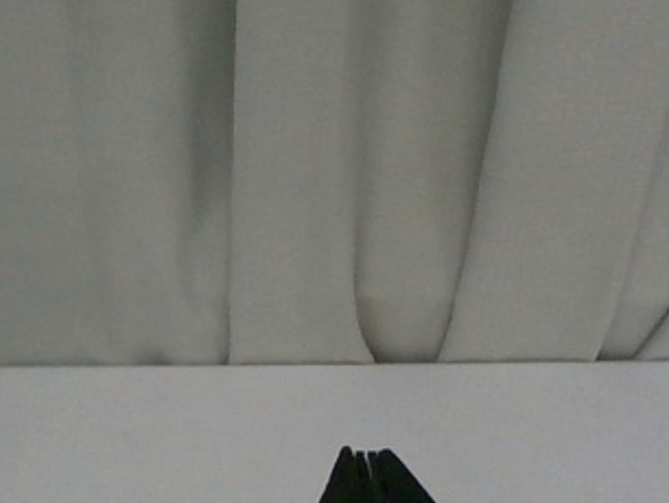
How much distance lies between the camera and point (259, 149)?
0.41 m

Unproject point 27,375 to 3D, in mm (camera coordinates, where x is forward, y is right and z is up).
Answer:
(509, -185, -74)

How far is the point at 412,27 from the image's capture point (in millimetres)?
404

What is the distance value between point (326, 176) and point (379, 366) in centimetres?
15.4

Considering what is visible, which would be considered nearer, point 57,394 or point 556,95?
point 556,95

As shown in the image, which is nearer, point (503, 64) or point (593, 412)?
point (503, 64)

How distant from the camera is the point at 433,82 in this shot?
0.42 meters

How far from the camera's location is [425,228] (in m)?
0.47

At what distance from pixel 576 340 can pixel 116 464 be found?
0.885 feet

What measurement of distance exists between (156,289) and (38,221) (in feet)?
0.25

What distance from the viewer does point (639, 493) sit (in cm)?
45.4

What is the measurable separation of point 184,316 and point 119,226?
7.3cm

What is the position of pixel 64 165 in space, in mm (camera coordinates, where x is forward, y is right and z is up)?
(418, -132, 42)

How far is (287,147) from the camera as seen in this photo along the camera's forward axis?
0.41 meters

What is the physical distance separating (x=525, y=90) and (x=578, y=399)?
20.4 centimetres

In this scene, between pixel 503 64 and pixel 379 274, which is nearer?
pixel 503 64

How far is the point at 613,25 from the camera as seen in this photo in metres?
0.38

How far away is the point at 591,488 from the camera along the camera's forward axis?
455mm

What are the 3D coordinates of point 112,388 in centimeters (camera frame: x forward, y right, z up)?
(50.3, -13.1, -8.1)

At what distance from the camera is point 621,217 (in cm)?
44.9

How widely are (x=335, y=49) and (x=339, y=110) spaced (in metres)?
0.03
